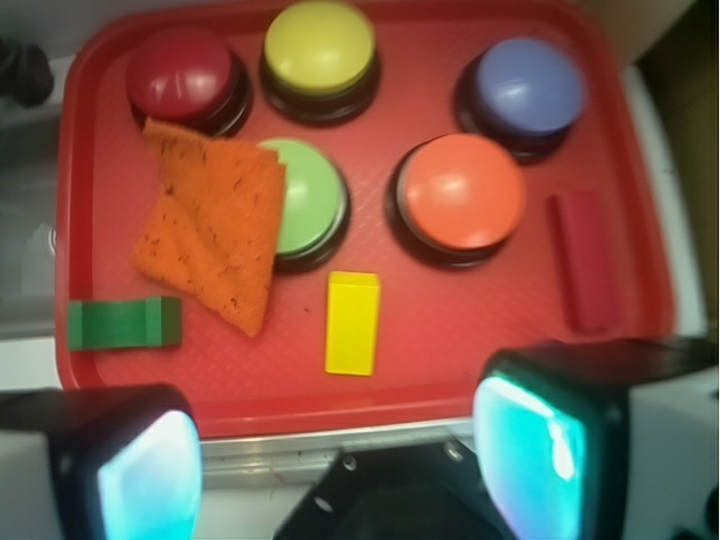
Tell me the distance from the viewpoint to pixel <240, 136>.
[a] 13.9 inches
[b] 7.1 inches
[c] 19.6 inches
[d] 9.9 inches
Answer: d
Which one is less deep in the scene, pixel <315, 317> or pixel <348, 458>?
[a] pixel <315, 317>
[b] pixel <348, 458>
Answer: b
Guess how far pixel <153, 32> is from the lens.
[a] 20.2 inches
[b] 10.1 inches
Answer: b
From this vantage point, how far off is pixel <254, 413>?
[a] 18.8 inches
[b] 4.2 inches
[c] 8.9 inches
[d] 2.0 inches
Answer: c
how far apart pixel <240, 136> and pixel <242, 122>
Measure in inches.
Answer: 0.4 inches
